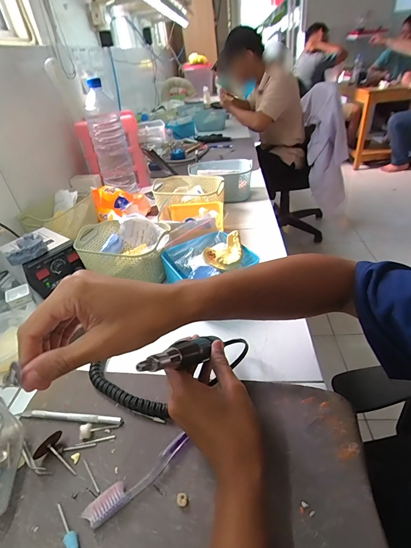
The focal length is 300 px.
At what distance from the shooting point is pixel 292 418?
332 millimetres

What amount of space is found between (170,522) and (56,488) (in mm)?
121

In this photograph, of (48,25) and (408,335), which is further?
(48,25)

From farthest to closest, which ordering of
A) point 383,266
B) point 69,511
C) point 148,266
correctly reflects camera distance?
point 148,266, point 383,266, point 69,511

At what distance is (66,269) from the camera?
0.536 m

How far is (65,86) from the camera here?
87.0 cm

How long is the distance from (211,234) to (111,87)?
1062 millimetres

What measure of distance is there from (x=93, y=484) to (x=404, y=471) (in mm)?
467

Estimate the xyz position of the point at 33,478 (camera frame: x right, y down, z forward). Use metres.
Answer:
(-0.177, 0.210, 0.309)

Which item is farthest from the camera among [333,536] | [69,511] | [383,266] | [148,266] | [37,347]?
[148,266]

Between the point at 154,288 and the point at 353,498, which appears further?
the point at 353,498

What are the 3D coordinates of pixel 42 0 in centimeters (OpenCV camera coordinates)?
(-44.0, -73.8, 80.9)

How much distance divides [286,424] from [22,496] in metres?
0.278

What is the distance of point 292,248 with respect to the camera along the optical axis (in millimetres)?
2090

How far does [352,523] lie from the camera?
0.256 metres

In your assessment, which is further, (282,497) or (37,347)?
(282,497)

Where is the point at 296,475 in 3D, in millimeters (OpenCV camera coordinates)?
(88, 194, 289)

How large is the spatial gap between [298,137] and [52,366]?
1.917 metres

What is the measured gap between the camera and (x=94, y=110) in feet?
2.311

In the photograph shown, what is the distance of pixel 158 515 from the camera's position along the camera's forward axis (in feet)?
0.900

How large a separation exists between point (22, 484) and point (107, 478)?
8.9cm

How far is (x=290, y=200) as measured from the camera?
1.962 meters

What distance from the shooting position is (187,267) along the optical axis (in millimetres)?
528
